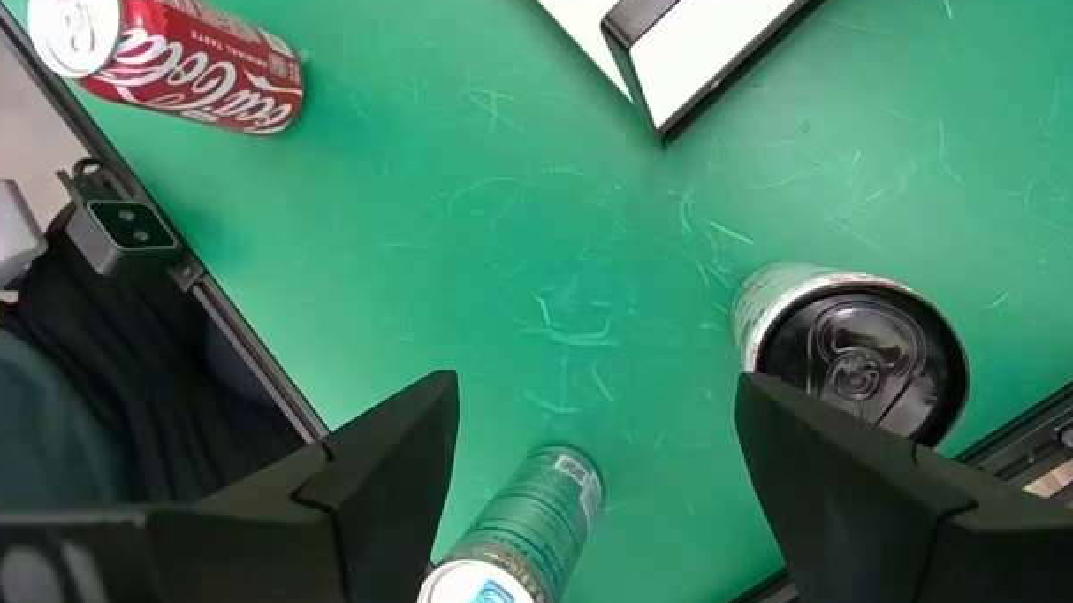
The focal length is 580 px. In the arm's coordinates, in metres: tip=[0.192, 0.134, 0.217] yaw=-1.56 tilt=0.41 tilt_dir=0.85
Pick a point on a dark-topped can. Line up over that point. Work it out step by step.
Dark-topped can: pixel (851, 352)
Spot straight below the gripper: (694, 299)
Gap right in the picture: about 0.054 m
Gap up in the picture: about -0.001 m
Picture right, in the arm's axes = (cos(yaw), sin(yaw)) = (cos(-1.56), sin(-1.56)) = (0.011, -1.000)
Picture up, in the arm's axes = (-sin(yaw), cos(yaw)) = (1.000, 0.011)
Move = gap right * picture right + gap up * picture up = 0.054 * (0.011, -1.000) + (-0.001) * (1.000, 0.011) = (0.000, -0.054) m
New position = tip + move = (0.192, 0.134) + (0.000, -0.054) = (0.192, 0.080) m
Length of the move = sqrt(0.000^2 + (-0.054)^2) = 0.054 m
Lined up before moving (within 0.02 m)? 0.054 >= 0.02, so no
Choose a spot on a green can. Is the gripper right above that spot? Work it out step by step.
Green can: pixel (508, 552)
Spot straight below the gripper: (694, 299)
Gap right in the picture: about -0.063 m
Gap up in the picture: about -0.096 m
Picture right, in the arm's axes = (cos(yaw), sin(yaw)) = (cos(-1.56), sin(-1.56)) = (0.011, -1.000)
Picture up, in the arm's axes = (-sin(yaw), cos(yaw)) = (1.000, 0.011)
Move = gap right * picture right + gap up * picture up = -0.063 * (0.011, -1.000) + (-0.096) * (1.000, 0.011) = (-0.097, 0.062) m
New position = tip + move = (0.192, 0.134) + (-0.097, 0.062) = (0.095, 0.196) m
Length of the move = sqrt((-0.097)^2 + 0.062^2) = 0.115 m
Lined up (within 0.02 m)? 0.115 >= 0.02, so no
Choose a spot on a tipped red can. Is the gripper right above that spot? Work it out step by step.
Tipped red can: pixel (167, 59)
Spot straight below the gripper: (694, 299)
Gap right in the picture: about -0.243 m
Gap up in the picture: about 0.121 m
Picture right, in the arm's axes = (cos(yaw), sin(yaw)) = (cos(-1.56), sin(-1.56)) = (0.011, -1.000)
Picture up, in the arm's axes = (-sin(yaw), cos(yaw)) = (1.000, 0.011)
Move = gap right * picture right + gap up * picture up = -0.243 * (0.011, -1.000) + 0.121 * (1.000, 0.011) = (0.118, 0.244) m
New position = tip + move = (0.192, 0.134) + (0.118, 0.244) = (0.310, 0.378) m
Length of the move = sqrt(0.118^2 + 0.244^2) = 0.271 m
Lined up (within 0.02 m)? 0.271 >= 0.02, so no
